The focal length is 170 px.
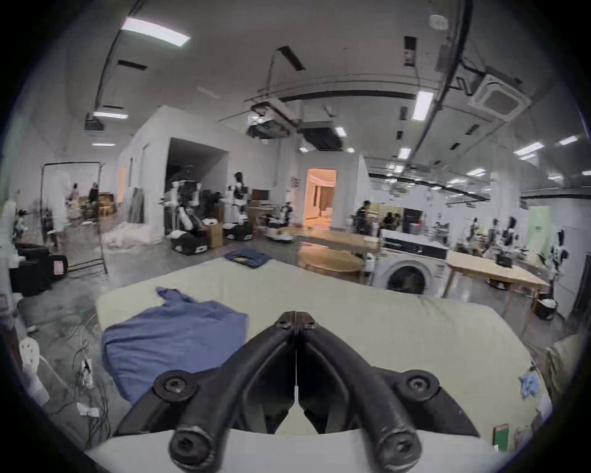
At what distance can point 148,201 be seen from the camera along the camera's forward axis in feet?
9.502

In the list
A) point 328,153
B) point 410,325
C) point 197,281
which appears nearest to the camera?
point 410,325

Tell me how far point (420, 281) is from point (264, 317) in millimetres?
1314

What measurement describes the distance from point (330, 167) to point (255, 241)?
4.153 metres

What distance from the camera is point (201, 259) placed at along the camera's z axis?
255.8cm

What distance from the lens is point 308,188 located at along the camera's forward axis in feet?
23.396

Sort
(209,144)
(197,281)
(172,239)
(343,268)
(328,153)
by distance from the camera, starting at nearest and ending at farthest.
1. (197,281)
2. (343,268)
3. (172,239)
4. (209,144)
5. (328,153)

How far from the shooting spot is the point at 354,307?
0.759 meters

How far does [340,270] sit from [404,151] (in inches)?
250.56

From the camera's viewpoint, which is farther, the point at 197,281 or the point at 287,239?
the point at 287,239

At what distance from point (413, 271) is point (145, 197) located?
469.9 cm

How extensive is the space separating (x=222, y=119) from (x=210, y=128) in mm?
955

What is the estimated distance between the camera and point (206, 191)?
4.593m

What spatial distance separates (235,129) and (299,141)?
8.152ft

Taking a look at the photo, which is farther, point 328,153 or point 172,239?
point 328,153

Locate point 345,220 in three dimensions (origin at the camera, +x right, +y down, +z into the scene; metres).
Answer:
(1.830, -0.600, 6.271)

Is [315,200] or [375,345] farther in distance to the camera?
[315,200]

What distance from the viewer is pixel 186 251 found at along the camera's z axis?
2.518 m

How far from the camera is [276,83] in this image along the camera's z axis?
3542 millimetres

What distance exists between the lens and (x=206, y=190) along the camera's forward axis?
15.069ft

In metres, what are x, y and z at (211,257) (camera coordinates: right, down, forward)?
(-1.400, 0.348, 2.685)

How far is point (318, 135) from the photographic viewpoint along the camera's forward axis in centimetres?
498.4

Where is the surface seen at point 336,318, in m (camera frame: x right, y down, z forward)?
(0.170, 0.342, 0.666)
